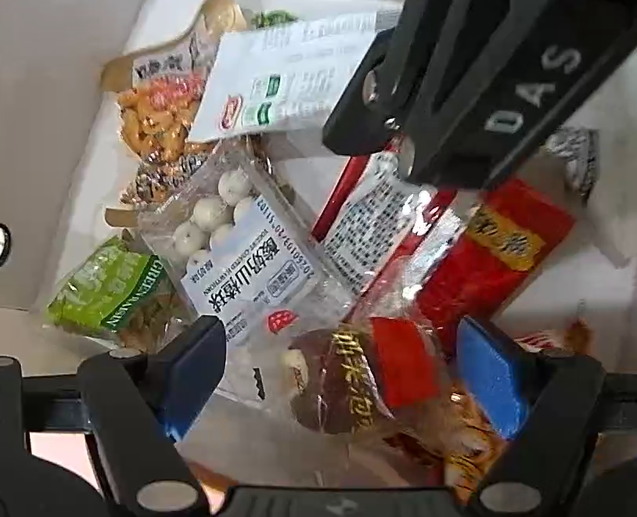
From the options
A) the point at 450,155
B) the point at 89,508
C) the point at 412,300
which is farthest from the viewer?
the point at 412,300

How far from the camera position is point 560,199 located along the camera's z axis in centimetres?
19.3

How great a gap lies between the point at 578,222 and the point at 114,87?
0.736 ft

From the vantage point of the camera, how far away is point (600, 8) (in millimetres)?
60

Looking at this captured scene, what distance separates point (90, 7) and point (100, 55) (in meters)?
0.027

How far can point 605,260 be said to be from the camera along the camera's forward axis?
21.2 centimetres

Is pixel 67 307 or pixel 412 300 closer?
pixel 412 300

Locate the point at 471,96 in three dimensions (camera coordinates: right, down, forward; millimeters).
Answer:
(22, -23, 79)

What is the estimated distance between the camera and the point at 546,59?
6.9 centimetres

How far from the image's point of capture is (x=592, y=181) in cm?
19.1

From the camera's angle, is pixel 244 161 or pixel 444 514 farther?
pixel 244 161

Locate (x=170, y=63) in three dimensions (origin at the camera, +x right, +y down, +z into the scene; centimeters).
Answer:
(-6.9, -8.7, 25.0)

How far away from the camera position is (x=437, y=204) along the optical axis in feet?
0.609

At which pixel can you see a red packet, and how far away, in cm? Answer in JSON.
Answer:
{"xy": [496, 253], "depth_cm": 18.8}

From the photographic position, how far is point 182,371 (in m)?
0.106

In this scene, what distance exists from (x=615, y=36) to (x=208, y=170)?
0.173 meters

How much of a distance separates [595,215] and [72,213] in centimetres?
23.7

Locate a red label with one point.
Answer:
(404, 364)

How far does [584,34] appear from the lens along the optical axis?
64mm
